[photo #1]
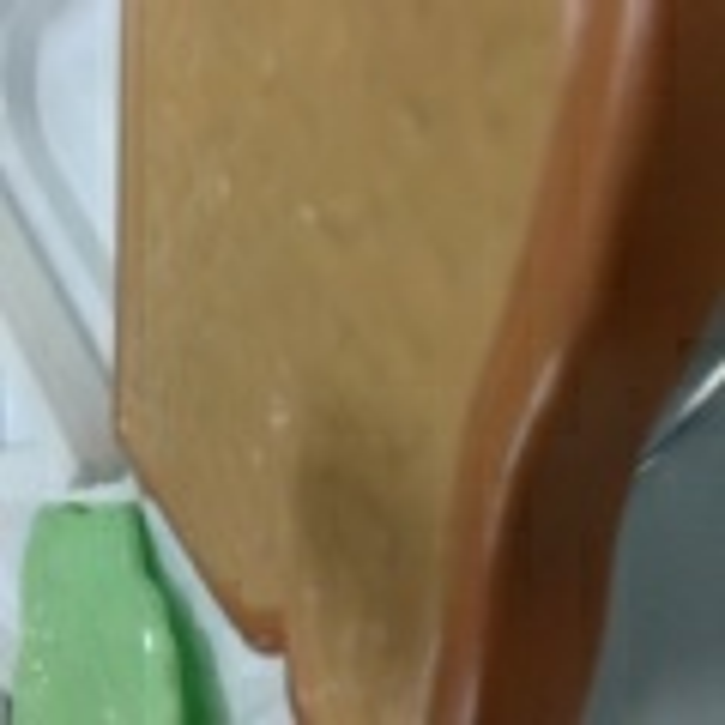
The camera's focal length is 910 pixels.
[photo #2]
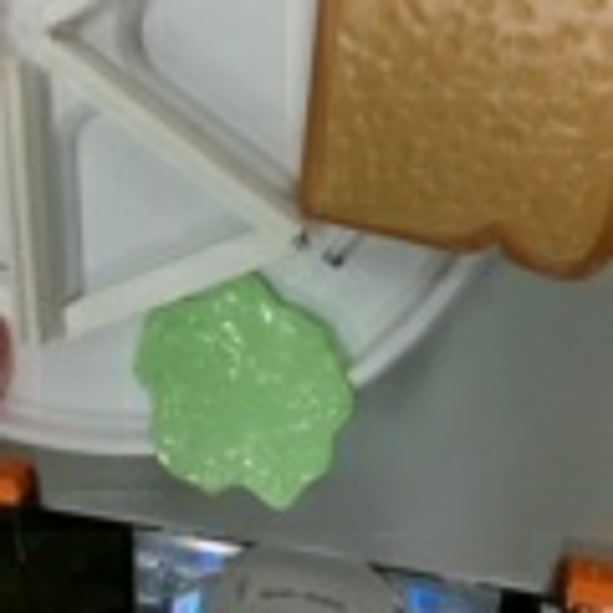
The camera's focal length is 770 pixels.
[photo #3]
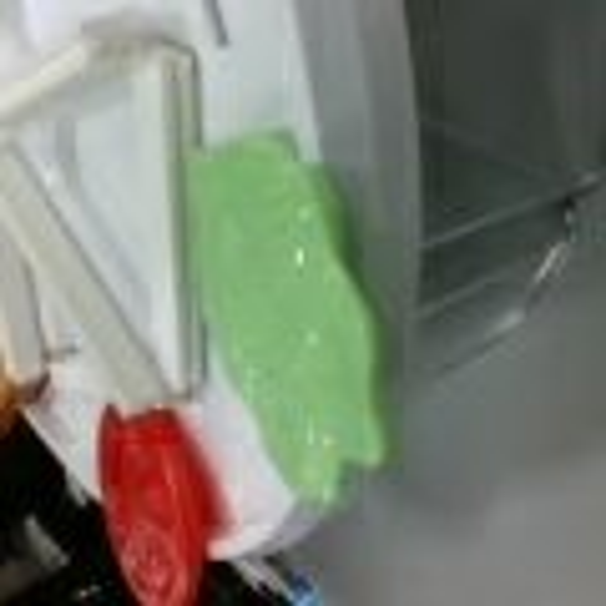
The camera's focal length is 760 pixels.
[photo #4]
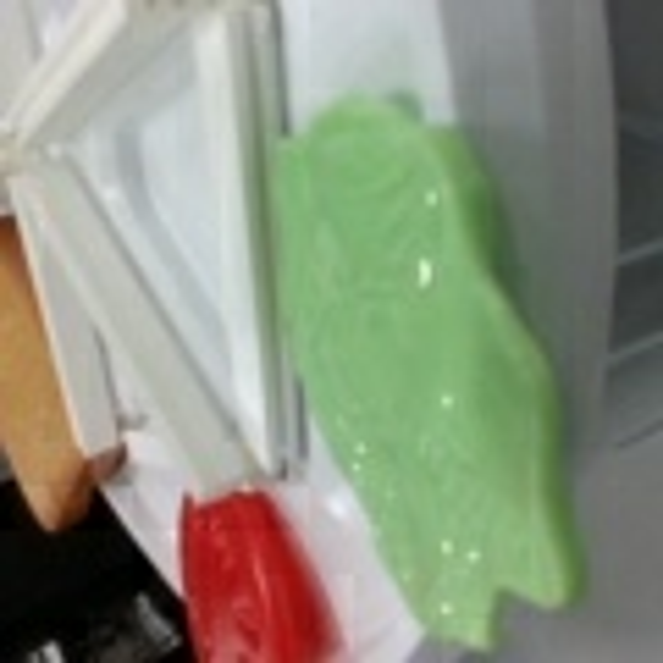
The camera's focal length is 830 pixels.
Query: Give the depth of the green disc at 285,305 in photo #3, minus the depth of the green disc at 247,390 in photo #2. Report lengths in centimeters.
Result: -10.5
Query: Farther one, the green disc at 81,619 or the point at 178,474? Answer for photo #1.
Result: green disc at 81,619
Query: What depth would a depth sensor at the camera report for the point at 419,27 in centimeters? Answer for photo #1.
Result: 6.1
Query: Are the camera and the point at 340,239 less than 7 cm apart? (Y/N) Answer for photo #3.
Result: N.
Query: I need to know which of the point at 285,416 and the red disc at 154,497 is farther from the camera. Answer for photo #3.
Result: red disc at 154,497
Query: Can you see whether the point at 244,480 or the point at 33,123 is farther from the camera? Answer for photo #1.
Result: point at 33,123
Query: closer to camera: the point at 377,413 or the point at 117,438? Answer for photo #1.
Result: point at 377,413
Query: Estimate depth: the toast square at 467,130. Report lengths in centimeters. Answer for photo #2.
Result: 18.6
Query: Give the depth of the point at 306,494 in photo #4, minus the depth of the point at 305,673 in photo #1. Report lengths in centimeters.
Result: 8.1
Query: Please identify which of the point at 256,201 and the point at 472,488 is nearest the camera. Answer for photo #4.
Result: point at 472,488
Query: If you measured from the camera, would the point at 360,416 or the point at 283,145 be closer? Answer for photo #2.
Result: point at 283,145
